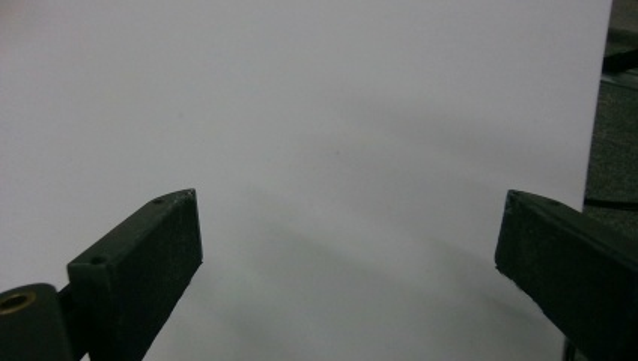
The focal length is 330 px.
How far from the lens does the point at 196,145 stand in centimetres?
15.3

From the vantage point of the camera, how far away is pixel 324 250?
4.81 inches

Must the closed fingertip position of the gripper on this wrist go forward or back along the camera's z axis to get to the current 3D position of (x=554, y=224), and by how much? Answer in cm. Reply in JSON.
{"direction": "back", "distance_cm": 4.1}

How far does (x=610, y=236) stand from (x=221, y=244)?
114 millimetres

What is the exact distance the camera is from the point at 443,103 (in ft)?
0.518

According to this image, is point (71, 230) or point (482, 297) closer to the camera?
point (482, 297)

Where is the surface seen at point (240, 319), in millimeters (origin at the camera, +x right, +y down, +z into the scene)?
(-27, 48, 111)

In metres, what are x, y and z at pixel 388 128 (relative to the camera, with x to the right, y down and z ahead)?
(0.033, -0.024, 0.152)

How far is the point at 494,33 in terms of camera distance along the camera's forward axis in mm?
184

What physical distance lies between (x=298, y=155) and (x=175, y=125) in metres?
0.065

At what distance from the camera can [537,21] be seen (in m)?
0.188

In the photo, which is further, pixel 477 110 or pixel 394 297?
pixel 477 110

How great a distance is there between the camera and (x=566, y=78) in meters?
0.162

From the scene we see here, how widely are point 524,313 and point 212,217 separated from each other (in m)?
0.117

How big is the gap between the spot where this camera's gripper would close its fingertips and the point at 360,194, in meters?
0.023

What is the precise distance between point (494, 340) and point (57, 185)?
0.606 feet

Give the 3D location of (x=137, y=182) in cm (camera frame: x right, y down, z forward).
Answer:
(-8.0, 0.1, 14.4)

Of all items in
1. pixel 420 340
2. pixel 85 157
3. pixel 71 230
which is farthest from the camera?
pixel 85 157

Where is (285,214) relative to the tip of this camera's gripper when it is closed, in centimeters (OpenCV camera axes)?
(-2.2, 0.7, 1.9)

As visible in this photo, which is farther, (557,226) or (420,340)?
(420,340)

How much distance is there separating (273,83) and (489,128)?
0.355ft

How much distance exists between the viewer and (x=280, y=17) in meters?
0.204

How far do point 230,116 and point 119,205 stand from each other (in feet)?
0.208

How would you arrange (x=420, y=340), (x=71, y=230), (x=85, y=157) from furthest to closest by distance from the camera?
1. (x=85, y=157)
2. (x=71, y=230)
3. (x=420, y=340)

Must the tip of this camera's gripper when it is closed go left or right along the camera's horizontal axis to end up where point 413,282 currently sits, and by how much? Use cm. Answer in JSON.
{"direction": "right", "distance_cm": 2.4}

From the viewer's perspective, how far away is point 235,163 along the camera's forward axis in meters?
0.146

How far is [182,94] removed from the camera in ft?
0.566
